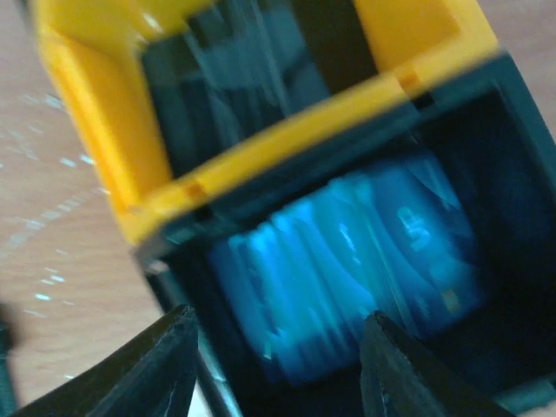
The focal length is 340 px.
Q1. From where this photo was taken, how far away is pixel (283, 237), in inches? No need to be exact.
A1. 7 in.

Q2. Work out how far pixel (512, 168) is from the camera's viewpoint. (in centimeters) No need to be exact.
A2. 13 cm.

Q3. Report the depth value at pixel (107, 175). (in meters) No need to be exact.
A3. 0.16 m.

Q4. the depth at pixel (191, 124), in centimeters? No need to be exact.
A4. 20 cm.

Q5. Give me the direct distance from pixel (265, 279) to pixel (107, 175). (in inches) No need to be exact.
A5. 4 in.

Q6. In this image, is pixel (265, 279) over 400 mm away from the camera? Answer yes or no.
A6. No.

